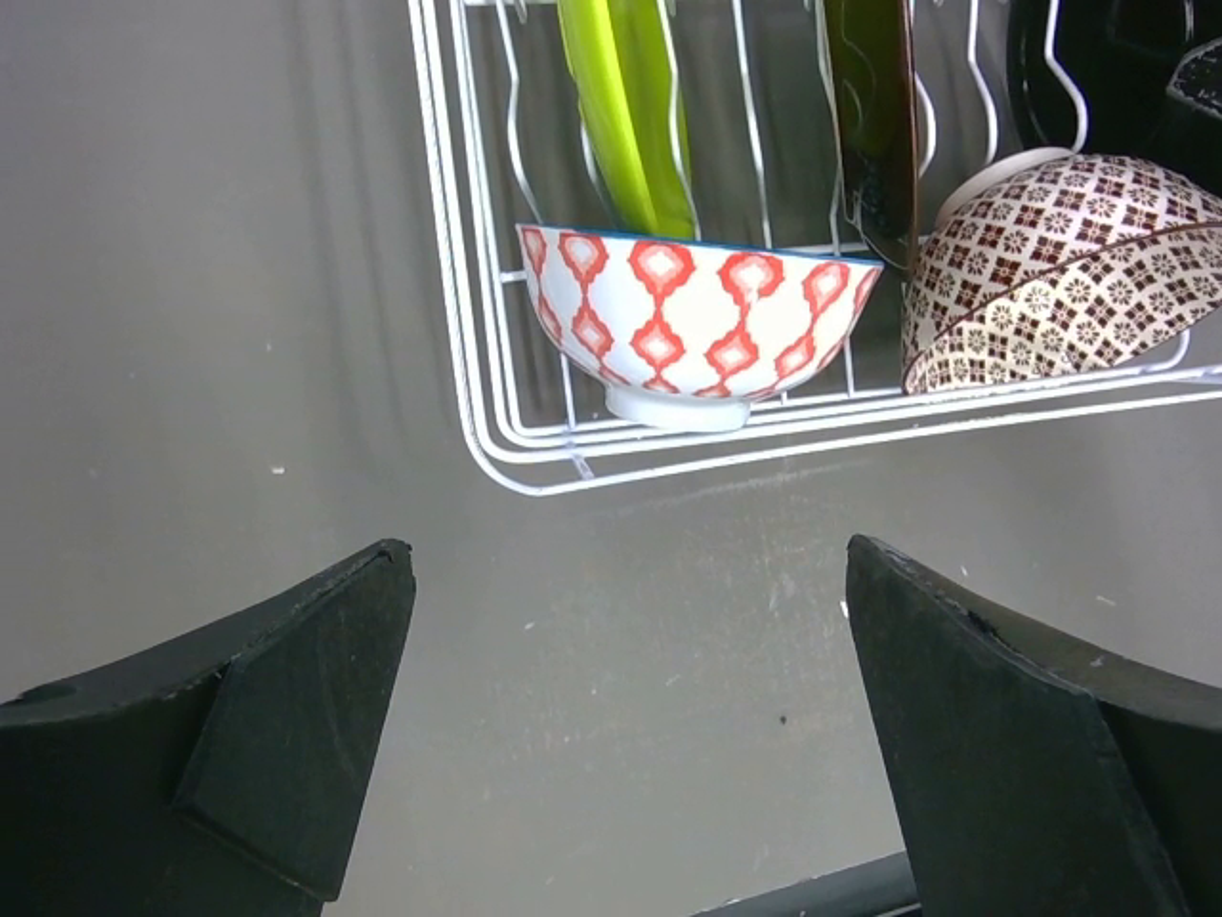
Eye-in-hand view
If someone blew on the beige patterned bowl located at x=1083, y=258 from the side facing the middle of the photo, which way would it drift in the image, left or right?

Right.

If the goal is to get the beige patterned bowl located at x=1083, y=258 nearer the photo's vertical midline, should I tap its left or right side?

Right.

